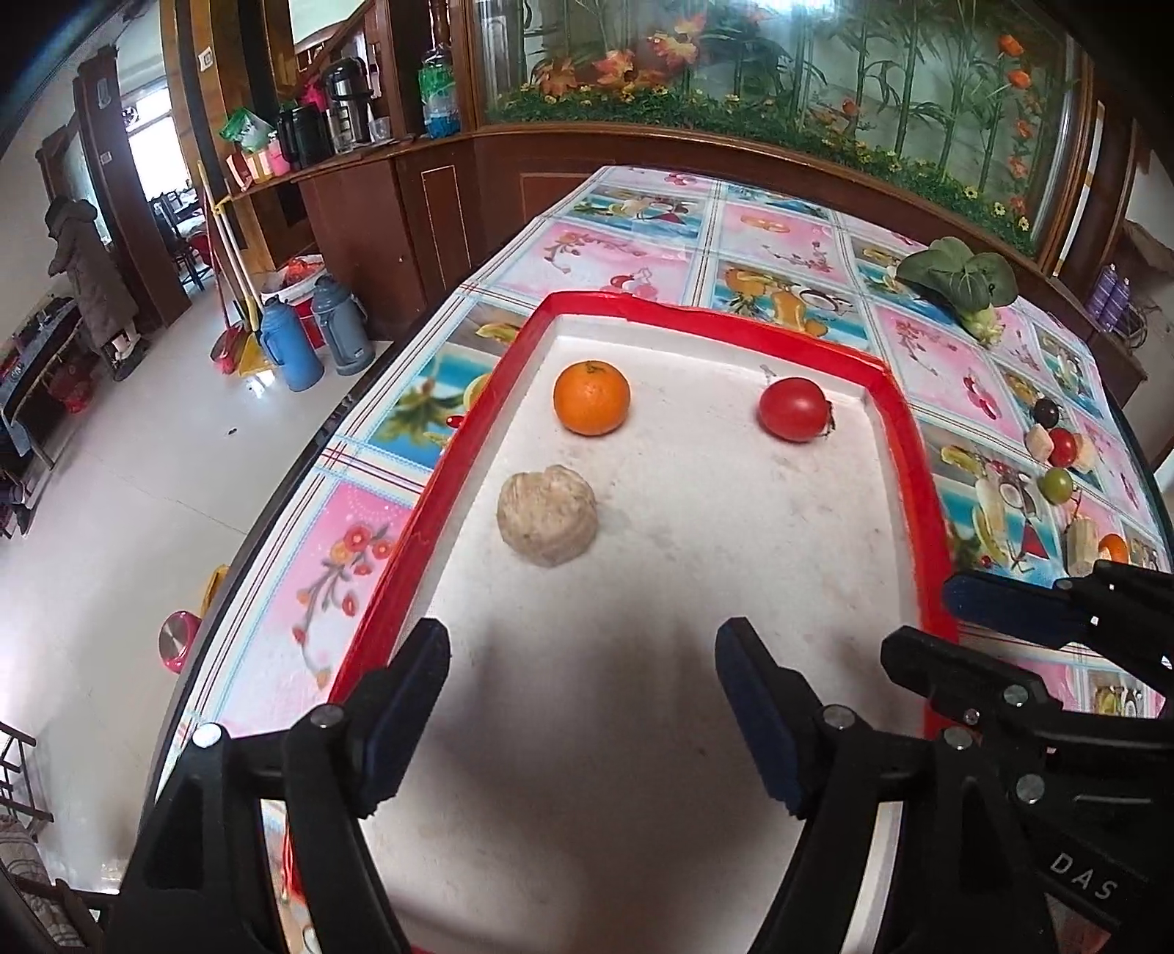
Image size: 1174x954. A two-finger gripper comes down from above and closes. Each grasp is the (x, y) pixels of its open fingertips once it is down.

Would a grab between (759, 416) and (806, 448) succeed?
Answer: No

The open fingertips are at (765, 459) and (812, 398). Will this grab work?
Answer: Yes

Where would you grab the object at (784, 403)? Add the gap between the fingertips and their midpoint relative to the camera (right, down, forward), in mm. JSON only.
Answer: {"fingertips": [[731, 416], [845, 441]], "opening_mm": 62, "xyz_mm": [102, -37, 201]}

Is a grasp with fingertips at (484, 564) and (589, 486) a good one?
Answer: Yes

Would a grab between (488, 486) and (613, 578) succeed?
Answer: Yes

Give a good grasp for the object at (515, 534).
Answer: [[477, 539], [624, 520]]

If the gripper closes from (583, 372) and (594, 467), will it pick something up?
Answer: Yes

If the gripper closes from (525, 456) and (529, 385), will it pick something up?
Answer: No

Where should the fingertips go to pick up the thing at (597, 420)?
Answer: [[541, 436], [645, 407]]

